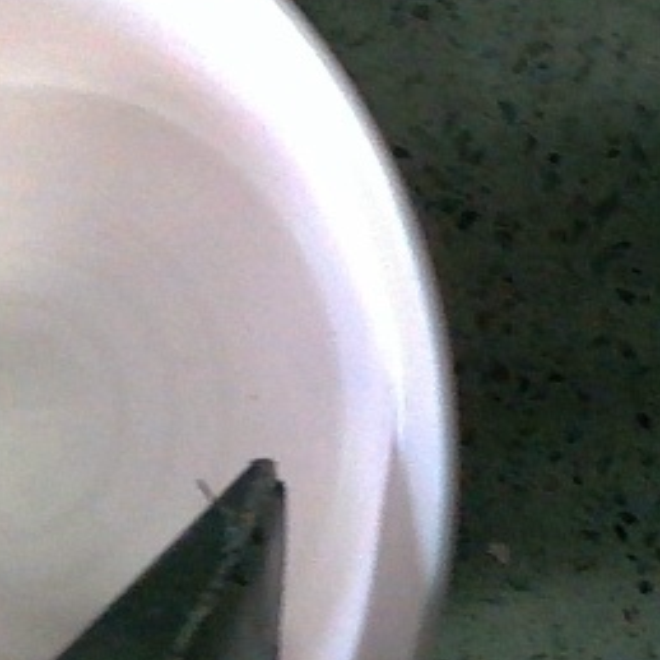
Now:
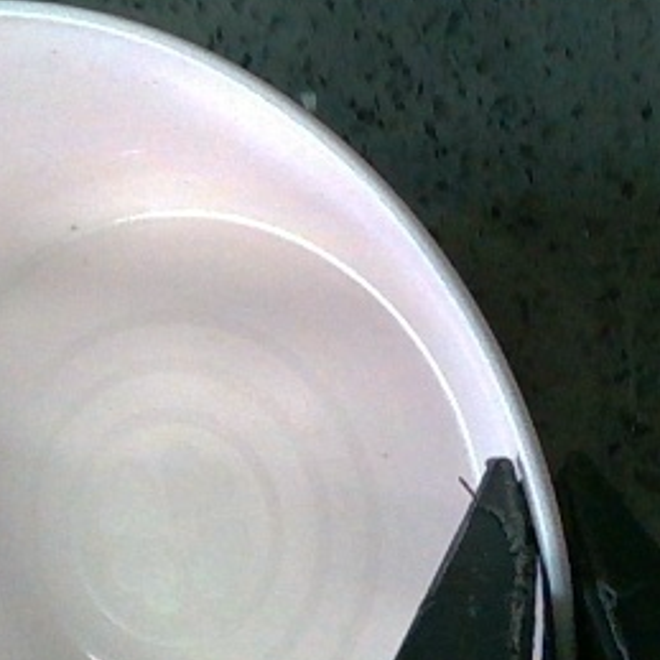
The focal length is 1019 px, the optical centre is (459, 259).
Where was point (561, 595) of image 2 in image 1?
on the gripper
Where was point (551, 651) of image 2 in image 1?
on the gripper
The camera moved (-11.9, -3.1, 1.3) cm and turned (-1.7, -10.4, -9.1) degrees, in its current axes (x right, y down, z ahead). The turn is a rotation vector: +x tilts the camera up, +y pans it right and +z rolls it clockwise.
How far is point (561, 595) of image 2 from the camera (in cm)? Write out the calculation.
Same point in image 1: it moves with the camera, so can't triangulate
Estimated depth ~ 8.3 cm
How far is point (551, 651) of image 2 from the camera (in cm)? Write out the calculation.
Same point in image 1: it moves with the camera, so can't triangulate
Estimated depth ~ 8.2 cm
